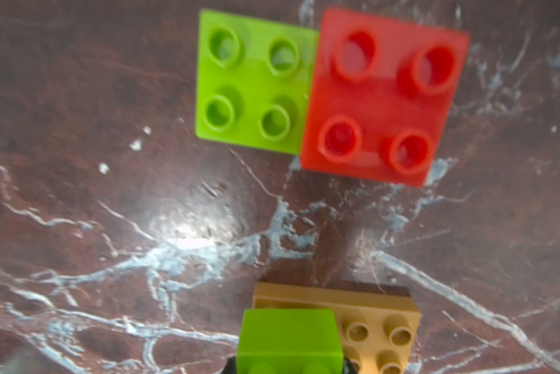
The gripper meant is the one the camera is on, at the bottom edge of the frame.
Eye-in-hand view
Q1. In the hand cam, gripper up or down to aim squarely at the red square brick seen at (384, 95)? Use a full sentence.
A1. The gripper, to aim squarely at the red square brick seen at (384, 95), must move in the image up.

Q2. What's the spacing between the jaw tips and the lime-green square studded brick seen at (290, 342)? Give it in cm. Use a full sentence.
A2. Distance from the claw tips to the lime-green square studded brick seen at (290, 342) is estimated at 1.7cm.

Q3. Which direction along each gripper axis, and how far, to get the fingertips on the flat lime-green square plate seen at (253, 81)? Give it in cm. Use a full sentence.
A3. In the end effector's own frame, reaching the flat lime-green square plate seen at (253, 81) takes a move of 1.0cm left, 8.5cm up and 2.2cm forward.

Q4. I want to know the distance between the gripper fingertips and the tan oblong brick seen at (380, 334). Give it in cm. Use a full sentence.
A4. Measured at the fingertips, my distance to the tan oblong brick seen at (380, 334) is 3.8cm.

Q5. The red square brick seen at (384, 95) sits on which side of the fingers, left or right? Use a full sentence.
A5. With respect to the fingers, the red square brick seen at (384, 95) is located on the right.

